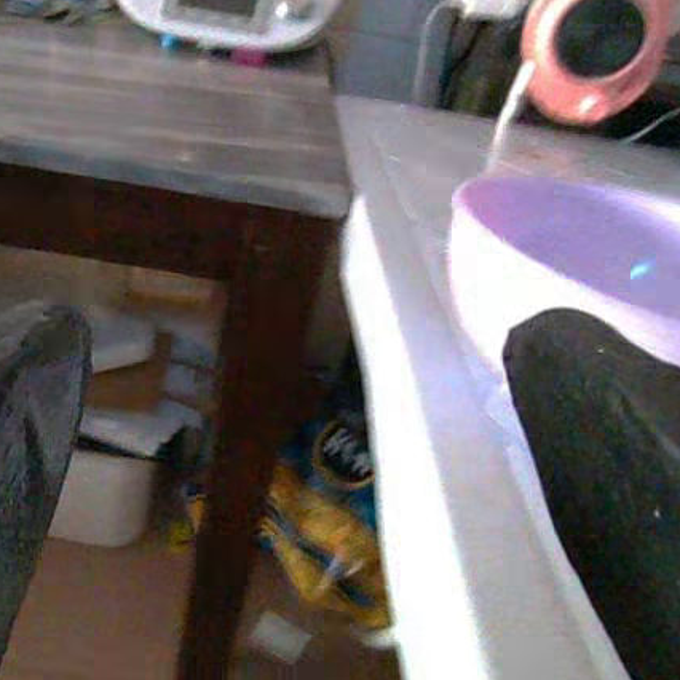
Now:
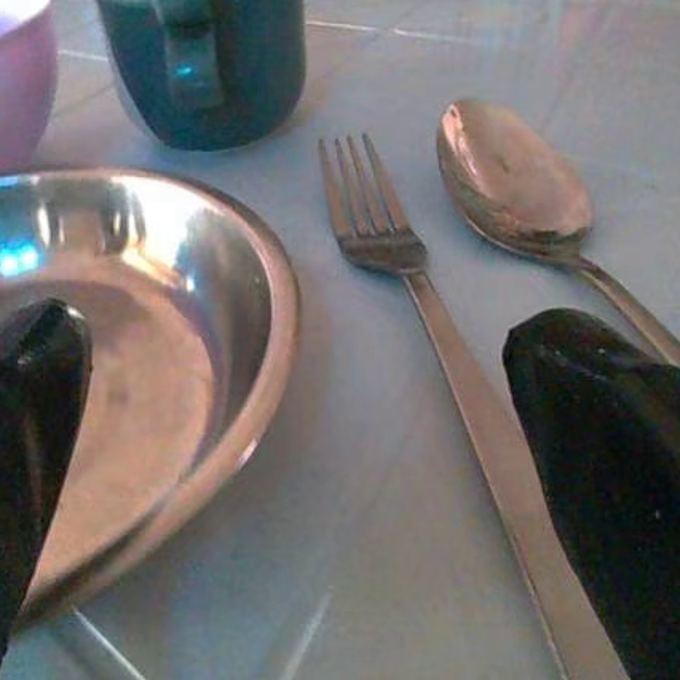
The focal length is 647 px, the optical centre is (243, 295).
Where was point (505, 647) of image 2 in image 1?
out of view
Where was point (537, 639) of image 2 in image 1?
out of view
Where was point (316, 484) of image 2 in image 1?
out of view
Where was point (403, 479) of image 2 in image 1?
out of view
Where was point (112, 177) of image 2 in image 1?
out of view
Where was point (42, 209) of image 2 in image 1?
out of view
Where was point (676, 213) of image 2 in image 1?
out of view
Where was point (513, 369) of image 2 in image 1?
on the gripper
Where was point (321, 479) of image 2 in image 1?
out of view
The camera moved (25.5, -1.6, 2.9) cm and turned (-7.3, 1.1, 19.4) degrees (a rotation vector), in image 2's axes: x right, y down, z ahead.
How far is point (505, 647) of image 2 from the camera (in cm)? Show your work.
Match in image 1: out of view, so can't triangulate
Estimated depth ≈ 10.3 cm
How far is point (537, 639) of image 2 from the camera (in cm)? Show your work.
Match in image 1: out of view, so can't triangulate
Estimated depth ≈ 10.4 cm
